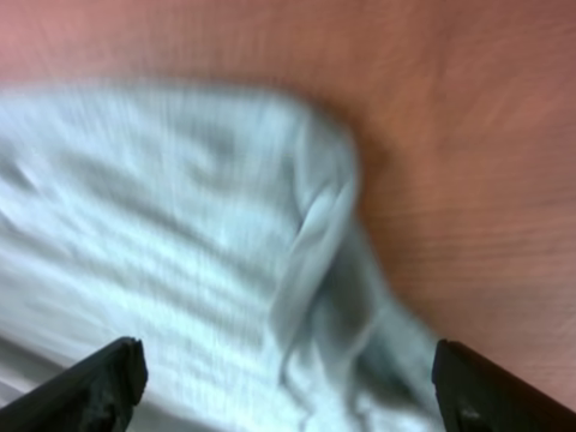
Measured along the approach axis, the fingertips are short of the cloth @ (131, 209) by 3 in.
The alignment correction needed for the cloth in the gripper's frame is 3 in left and 0 in up.
